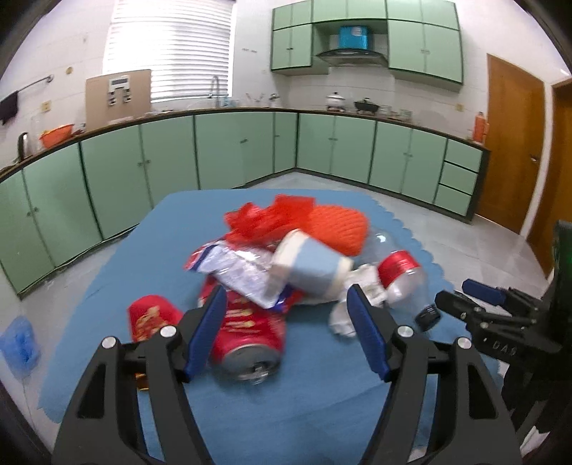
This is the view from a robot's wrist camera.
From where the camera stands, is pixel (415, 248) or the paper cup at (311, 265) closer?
paper cup at (311, 265)
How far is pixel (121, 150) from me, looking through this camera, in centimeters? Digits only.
101.1
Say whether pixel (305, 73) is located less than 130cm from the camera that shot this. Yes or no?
No.
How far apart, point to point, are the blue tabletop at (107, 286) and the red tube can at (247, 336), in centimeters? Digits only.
24.9
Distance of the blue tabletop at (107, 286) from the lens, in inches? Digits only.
9.3
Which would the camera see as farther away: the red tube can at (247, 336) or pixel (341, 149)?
pixel (341, 149)
